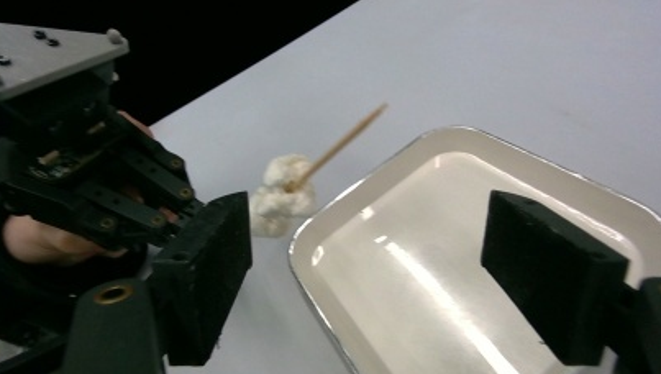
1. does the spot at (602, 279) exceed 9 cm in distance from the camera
Nope.
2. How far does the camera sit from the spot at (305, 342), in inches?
It's roughly 7.9 in from the lens.
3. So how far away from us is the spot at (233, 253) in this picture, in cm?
I'd say 8.9 cm.
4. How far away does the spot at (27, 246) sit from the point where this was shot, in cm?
Close to 18.6 cm.
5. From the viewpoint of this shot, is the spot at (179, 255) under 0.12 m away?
Yep.
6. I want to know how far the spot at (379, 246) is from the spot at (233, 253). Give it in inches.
approx 5.8 in
